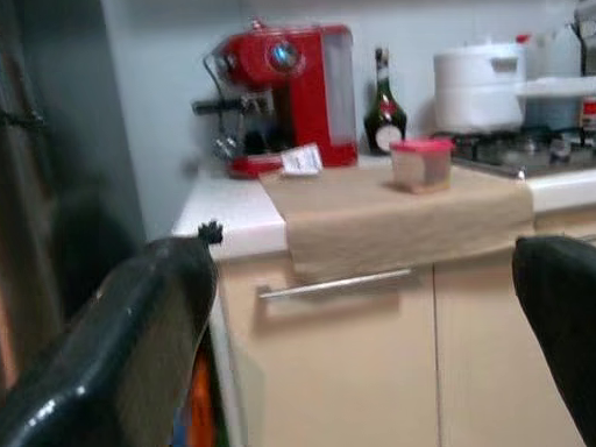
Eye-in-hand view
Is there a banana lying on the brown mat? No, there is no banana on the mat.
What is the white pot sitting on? The white pot is sitting on the stove.
Which object, pixel (295, 330) or the white cooker at (481, 86), has more distance to the camera? The white cooker at (481, 86).
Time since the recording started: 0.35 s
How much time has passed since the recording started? 0.35 s
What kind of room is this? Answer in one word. Kitchen
I need the actual distance from the white cooker at (481, 86) to the red coffee machine at (282, 91), not the on-screen one. Give it in inches. No need to be exact. 15 inches.
I'd like the distance from the camera to the spot at (392, 214). Give it in inches. No need to be exact. 24 inches.
